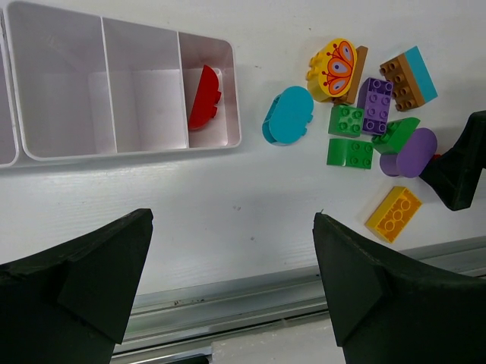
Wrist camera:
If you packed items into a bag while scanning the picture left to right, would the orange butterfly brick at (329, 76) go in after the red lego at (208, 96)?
yes
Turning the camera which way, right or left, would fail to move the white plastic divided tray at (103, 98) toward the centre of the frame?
right
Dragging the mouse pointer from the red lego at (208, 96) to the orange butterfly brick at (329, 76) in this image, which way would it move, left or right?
right
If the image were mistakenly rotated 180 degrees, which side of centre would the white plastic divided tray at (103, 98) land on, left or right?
right
